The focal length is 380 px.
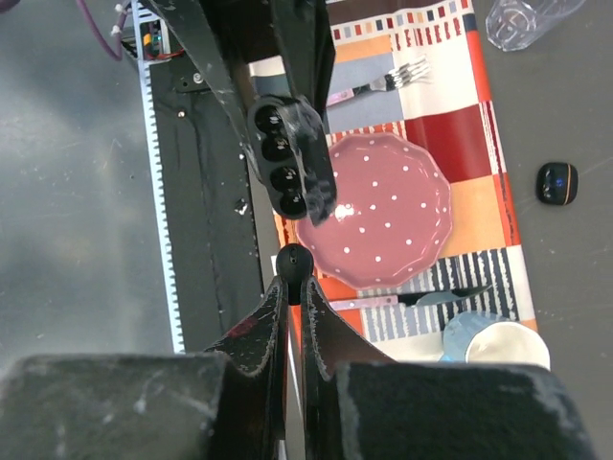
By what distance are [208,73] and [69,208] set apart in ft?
1.419

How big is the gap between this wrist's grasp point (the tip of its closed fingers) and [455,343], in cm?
32.1

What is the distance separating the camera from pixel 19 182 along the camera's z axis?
51.0cm

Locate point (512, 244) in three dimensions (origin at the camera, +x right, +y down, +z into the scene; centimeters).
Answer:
(25.7, 1.5, 46.4)

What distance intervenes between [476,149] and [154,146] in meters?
0.422

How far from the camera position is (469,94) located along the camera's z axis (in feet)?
1.564

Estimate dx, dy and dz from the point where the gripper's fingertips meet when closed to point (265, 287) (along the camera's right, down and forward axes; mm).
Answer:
(-50, 51, 348)

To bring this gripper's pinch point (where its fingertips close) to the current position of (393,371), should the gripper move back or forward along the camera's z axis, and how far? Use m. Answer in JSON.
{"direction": "back", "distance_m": 0.116}

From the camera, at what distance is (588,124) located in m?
0.477

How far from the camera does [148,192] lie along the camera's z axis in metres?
0.502

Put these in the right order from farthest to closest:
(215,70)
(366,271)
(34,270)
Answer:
(34,270)
(366,271)
(215,70)

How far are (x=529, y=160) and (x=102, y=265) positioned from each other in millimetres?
580

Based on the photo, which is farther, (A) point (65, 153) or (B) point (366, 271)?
(A) point (65, 153)

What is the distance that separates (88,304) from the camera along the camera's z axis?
50.3 centimetres

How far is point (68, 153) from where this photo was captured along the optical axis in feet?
1.668

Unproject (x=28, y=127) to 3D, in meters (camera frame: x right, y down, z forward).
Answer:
(-0.384, -0.145, 0.512)

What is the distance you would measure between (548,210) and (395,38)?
0.979 feet

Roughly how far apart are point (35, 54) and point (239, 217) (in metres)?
0.368

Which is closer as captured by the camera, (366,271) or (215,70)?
(215,70)

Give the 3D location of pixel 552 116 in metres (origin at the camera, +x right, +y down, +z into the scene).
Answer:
(0.318, -0.151, 0.479)

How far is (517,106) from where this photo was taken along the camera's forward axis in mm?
482

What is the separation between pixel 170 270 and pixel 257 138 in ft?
1.184

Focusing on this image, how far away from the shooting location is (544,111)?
480 millimetres

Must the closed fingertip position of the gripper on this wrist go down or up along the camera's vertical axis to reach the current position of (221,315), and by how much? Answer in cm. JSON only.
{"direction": "down", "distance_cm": 8.9}

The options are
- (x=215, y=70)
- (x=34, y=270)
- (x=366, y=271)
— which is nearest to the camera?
(x=215, y=70)

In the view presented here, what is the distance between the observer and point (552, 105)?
0.480 metres

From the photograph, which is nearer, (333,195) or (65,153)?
(333,195)
